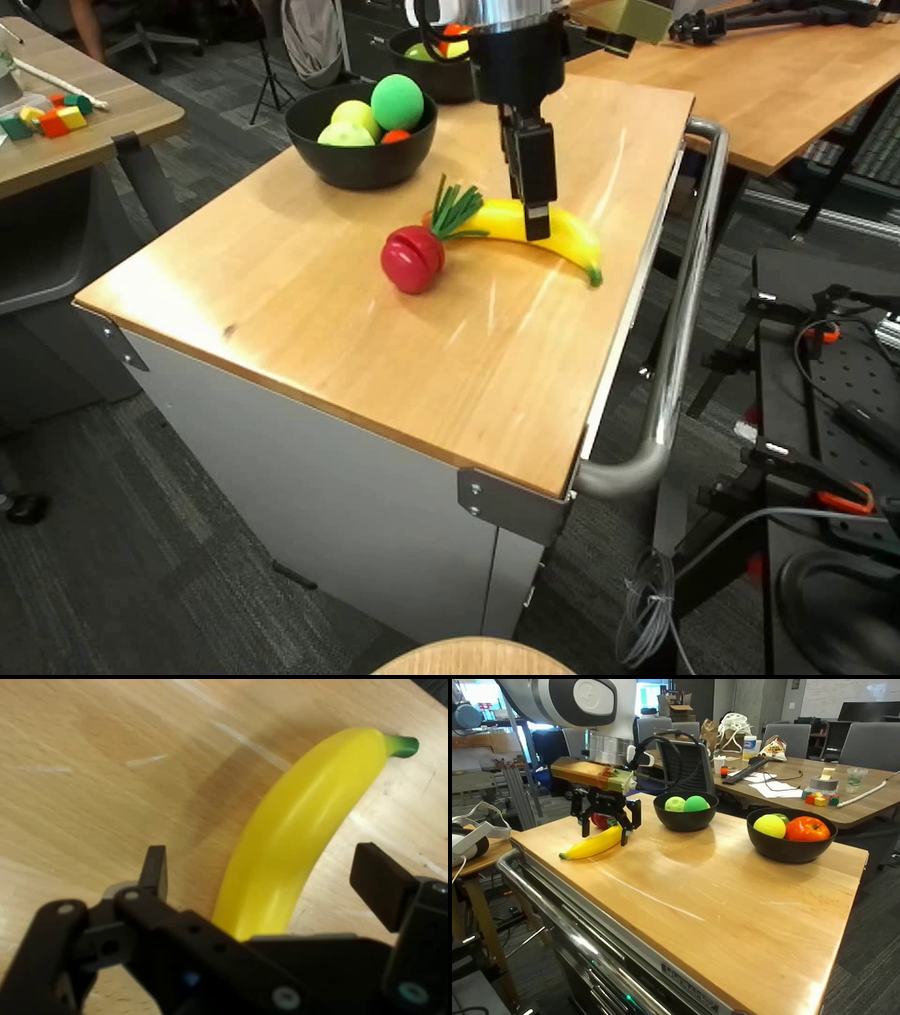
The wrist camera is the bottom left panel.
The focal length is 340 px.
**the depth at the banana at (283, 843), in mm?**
129 millimeters

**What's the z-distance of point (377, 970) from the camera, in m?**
0.084 meters

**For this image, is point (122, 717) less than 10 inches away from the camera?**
yep

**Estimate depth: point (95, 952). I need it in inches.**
4.0 inches

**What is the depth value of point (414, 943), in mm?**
83 millimeters

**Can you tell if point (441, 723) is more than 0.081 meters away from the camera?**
yep

